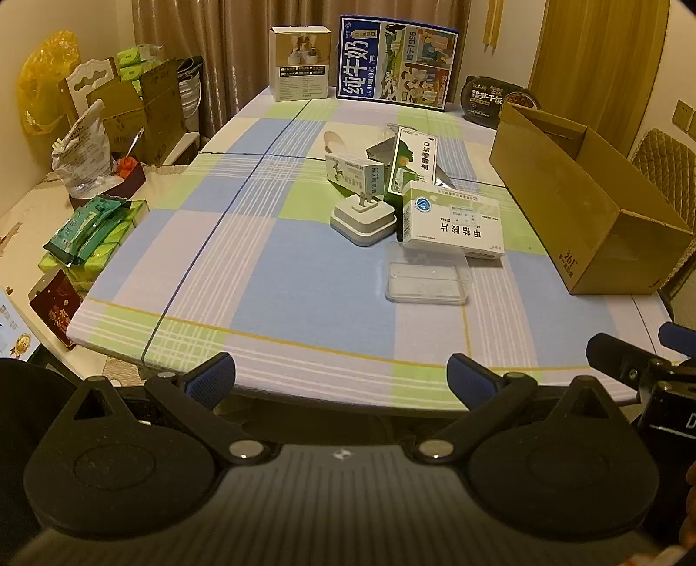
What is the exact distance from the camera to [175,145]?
4.060 feet

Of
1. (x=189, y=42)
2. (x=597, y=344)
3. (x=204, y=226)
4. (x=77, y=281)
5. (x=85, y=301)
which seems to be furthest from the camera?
(x=189, y=42)

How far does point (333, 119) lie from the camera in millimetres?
631

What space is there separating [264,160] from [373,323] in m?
0.347

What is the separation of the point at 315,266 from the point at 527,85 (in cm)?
88.7

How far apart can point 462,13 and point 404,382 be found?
170.0cm

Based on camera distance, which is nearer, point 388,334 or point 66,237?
point 388,334

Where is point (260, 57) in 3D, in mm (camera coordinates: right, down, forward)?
(-425, -1147, 1389)

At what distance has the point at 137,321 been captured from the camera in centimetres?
27.0

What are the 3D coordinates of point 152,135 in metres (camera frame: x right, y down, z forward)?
(-0.723, -0.540, 1.003)

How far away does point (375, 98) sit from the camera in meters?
0.721

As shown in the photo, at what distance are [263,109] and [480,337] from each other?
65.3 centimetres

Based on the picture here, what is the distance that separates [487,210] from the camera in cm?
34.8

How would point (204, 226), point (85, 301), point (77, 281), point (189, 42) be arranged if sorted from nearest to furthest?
point (85, 301), point (204, 226), point (77, 281), point (189, 42)

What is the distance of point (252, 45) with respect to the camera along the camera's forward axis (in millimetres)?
1329

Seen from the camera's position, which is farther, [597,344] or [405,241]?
[405,241]

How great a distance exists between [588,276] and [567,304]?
0.043 meters

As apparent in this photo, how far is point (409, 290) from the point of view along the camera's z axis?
314 millimetres

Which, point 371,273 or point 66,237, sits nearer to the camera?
point 371,273

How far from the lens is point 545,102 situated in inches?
28.70

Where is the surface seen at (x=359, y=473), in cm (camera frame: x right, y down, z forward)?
(0.3, 3.7, 5.3)

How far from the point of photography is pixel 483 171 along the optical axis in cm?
52.2
